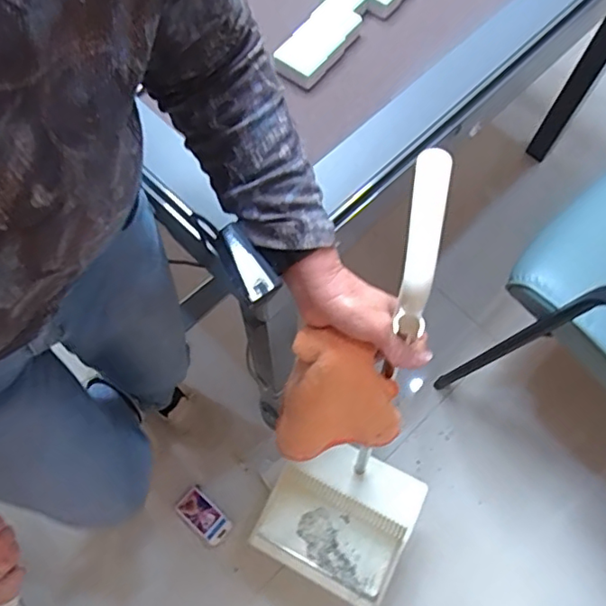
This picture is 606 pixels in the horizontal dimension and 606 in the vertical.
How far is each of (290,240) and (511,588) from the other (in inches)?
41.63

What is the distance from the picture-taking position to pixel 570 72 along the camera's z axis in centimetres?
152.8

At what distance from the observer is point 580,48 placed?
1499 millimetres

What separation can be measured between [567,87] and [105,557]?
63.92 inches

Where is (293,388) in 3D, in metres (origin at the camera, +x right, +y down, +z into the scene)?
(-0.010, 0.090, 0.608)

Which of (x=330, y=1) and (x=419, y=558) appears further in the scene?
(x=419, y=558)

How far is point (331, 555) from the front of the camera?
1.078 metres

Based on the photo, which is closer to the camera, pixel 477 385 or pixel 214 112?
pixel 214 112

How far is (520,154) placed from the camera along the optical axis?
1705 millimetres

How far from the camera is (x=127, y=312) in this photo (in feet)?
2.172

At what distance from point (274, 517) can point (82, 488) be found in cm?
51.0

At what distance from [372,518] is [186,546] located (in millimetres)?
439

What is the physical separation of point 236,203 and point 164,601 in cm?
100.9

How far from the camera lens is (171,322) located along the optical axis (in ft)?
2.534

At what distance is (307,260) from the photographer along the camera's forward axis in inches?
19.02

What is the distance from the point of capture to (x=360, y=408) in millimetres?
569

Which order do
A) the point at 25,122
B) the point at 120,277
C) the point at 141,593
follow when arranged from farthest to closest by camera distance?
the point at 141,593 → the point at 120,277 → the point at 25,122

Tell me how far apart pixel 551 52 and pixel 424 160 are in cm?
134.0

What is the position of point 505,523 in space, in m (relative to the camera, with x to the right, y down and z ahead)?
(0.440, 0.479, 1.248)

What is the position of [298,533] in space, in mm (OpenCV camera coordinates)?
(-8, 439, 1095)

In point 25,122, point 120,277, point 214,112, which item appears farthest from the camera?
point 120,277

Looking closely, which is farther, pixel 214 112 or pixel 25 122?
pixel 214 112

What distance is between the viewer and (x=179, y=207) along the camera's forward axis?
65.3cm
